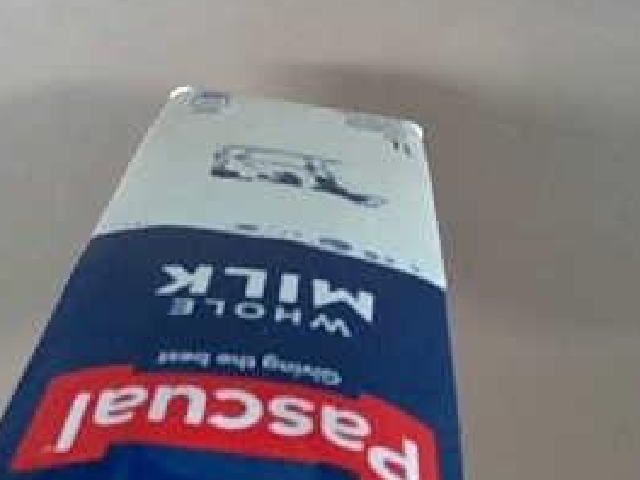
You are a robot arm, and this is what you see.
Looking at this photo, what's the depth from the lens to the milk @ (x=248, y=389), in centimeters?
about 13.2 cm
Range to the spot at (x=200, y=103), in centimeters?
about 23.0 cm
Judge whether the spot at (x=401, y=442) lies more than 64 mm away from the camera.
yep
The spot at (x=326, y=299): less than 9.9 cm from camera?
nope
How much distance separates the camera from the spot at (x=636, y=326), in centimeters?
about 39.1 cm
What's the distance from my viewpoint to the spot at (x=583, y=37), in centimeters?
about 35.6 cm
